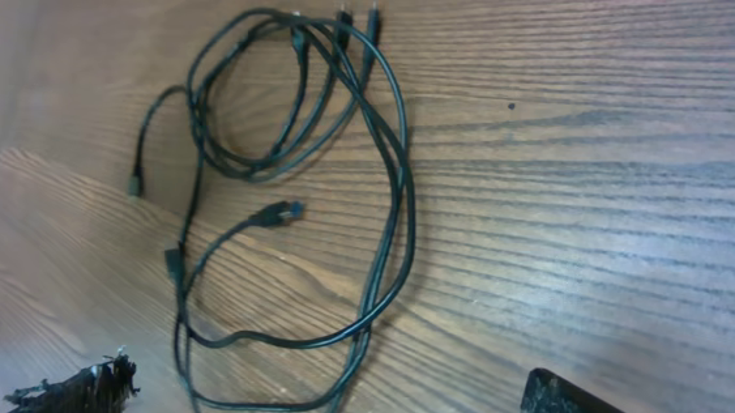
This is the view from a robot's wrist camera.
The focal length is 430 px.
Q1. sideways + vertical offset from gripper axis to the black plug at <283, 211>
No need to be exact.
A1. Left 3 cm, down 4 cm.

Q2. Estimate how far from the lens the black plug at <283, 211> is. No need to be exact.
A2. 30 cm.

